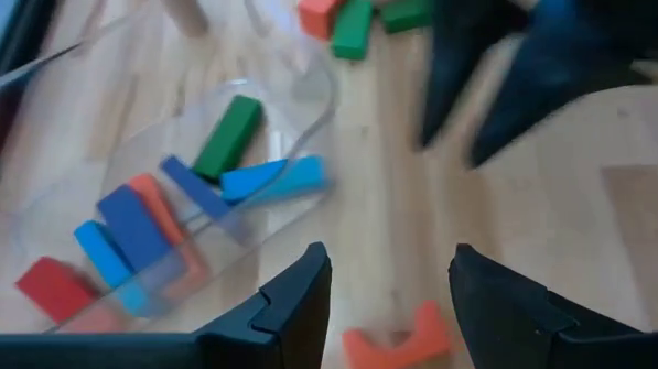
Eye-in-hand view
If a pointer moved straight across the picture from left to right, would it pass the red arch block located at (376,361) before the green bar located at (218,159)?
no

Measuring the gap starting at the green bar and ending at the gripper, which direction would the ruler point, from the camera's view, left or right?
right

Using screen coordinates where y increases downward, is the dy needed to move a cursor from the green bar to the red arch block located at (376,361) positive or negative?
positive

